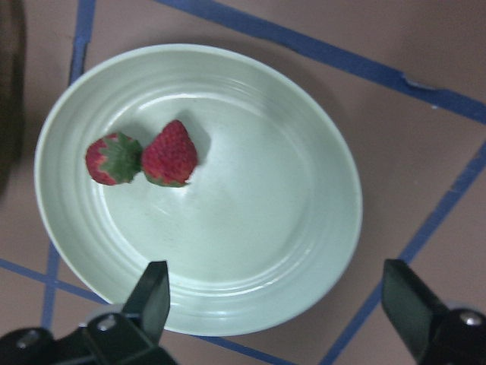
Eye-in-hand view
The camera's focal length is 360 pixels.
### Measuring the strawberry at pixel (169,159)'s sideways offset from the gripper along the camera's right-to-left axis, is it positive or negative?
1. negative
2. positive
2

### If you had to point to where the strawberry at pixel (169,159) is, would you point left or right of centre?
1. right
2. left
2

